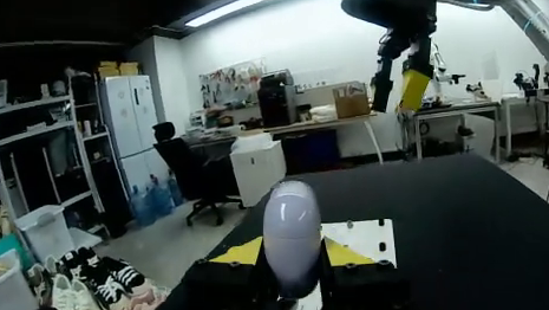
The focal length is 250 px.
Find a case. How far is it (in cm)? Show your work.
Pixel: (292, 228)
Edges: (262, 240), (320, 240)
Span in the image = 320 - 262 = 58 px
Physical span ≈ 2.2 cm
Distance = focal length × physical span / span in the image = 250 × 2.2 / 58 = 9.5 cm
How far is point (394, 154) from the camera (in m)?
3.056
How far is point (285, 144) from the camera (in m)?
2.892
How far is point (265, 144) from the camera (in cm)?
243.4
